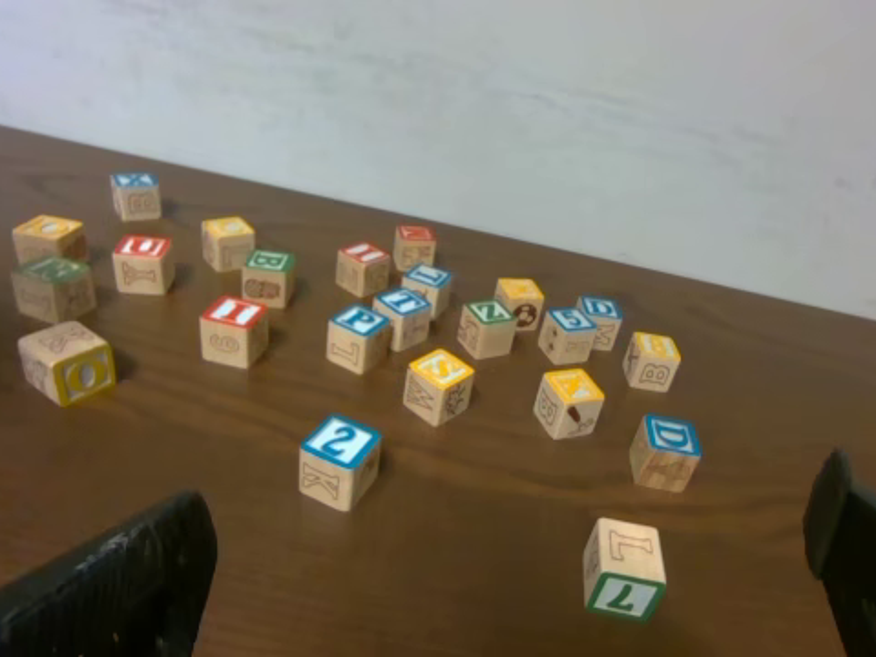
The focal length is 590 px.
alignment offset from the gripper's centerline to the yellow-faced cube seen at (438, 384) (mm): 39 left, 102 down
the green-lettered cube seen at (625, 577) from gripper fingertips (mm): 191
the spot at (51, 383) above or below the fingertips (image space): above
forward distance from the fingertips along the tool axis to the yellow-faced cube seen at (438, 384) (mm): 227
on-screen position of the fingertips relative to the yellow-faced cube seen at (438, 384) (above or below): below
